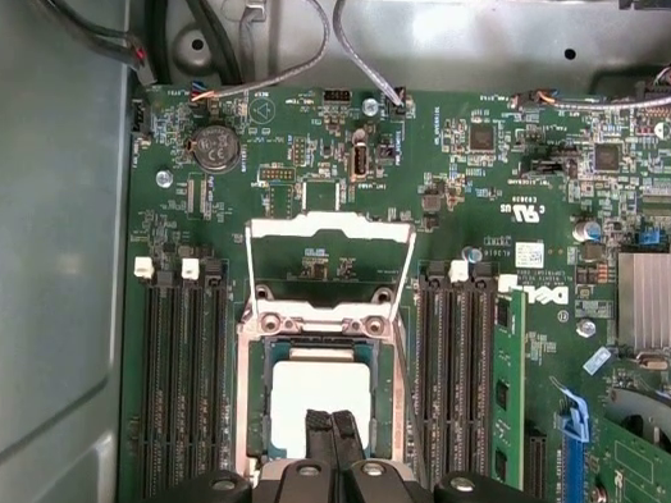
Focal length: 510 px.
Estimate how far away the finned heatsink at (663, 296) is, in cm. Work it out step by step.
Actual size ≈ 4.2 cm
Opposite edges: (663, 254), (663, 348)
Size in the image = 348 − 254 = 94 px
Distance = focal length × actual size ÷ size in the image = 510 × 4.2 ÷ 94 = 22.8 cm
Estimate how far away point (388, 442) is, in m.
0.23
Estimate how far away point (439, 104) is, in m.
0.23
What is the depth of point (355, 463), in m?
0.11
